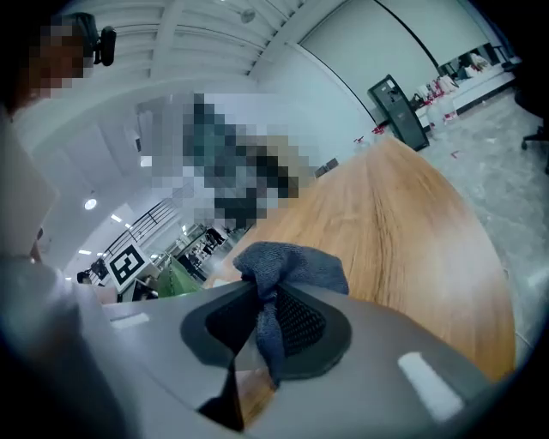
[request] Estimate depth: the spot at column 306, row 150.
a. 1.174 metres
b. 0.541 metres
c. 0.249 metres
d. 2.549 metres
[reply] d. 2.549 metres
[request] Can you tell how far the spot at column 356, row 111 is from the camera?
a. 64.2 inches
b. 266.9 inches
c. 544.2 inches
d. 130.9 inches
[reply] a. 64.2 inches
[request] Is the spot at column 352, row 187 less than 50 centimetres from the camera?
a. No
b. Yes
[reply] b. Yes
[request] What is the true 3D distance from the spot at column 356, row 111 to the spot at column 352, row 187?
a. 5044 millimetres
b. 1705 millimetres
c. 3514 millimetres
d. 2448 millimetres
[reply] d. 2448 millimetres
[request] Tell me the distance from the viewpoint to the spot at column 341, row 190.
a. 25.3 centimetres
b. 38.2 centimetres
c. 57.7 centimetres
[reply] b. 38.2 centimetres
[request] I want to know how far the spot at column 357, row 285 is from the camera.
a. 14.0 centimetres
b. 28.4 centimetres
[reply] a. 14.0 centimetres
